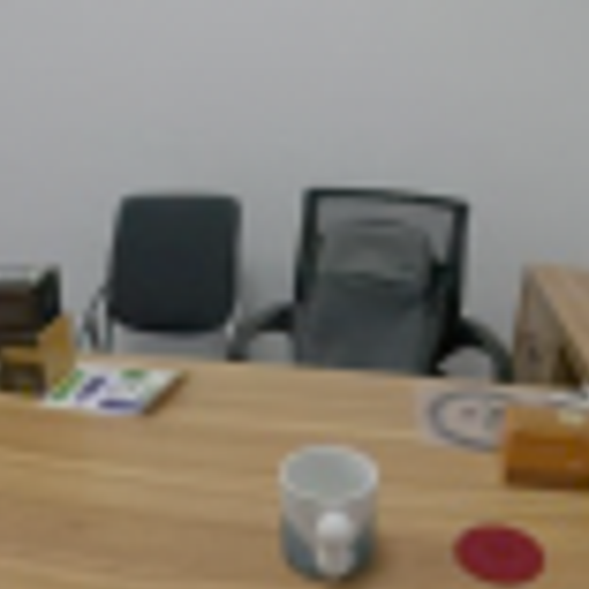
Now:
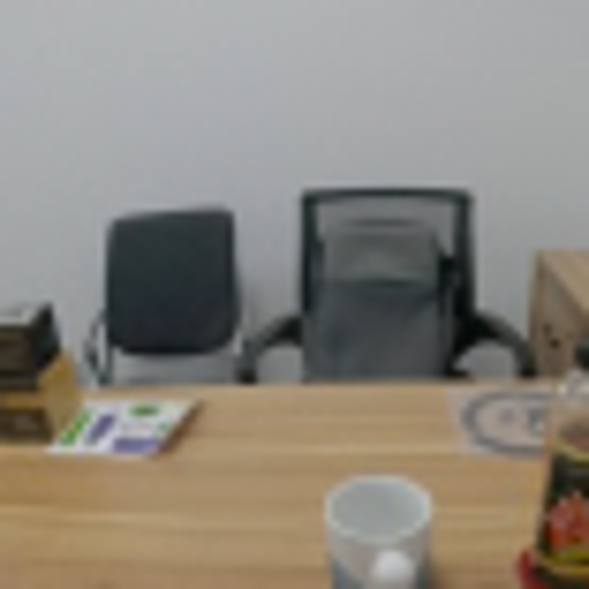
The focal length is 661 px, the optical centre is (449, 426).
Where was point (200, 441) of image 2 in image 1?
[181, 408]
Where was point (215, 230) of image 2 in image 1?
[221, 216]
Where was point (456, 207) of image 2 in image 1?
[454, 215]
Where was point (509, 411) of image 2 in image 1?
[472, 408]
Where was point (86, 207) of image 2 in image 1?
[97, 183]
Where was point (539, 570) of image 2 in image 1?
[475, 550]
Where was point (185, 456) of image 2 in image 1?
[165, 420]
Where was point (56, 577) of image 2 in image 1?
[35, 514]
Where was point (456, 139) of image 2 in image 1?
[461, 150]
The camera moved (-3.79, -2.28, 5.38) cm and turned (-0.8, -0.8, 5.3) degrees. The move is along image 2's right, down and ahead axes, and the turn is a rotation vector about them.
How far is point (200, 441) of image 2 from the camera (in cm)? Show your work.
Same point in image 1: (181, 408)
Lens distortion: too large to triangulate
Depth ~ 78.6 cm
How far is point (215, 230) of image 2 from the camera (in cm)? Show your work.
Same point in image 1: (221, 216)
Lens distortion: too large to triangulate
Depth ~ 160.4 cm
